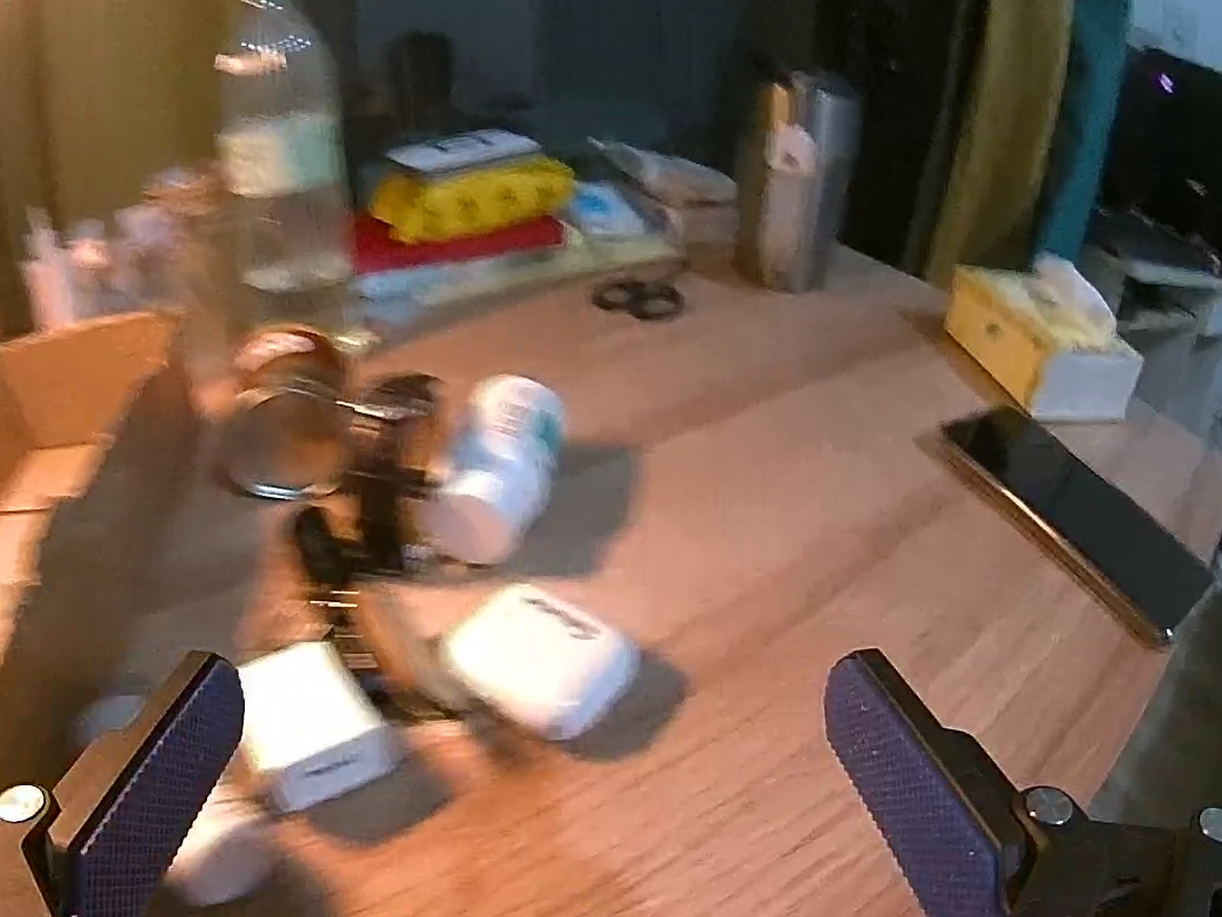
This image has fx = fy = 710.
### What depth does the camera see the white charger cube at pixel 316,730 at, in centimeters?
Looks like 17.3 cm.

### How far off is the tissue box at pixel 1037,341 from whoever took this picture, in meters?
About 0.328 m.

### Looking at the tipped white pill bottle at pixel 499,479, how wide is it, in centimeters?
4.2 cm

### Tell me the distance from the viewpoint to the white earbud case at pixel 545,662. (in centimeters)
Approximately 20.2 cm.

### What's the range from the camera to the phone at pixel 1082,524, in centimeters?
Estimated at 25.4 cm.

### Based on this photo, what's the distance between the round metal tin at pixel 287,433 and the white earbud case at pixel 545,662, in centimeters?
About 14.9 cm, straight-line.

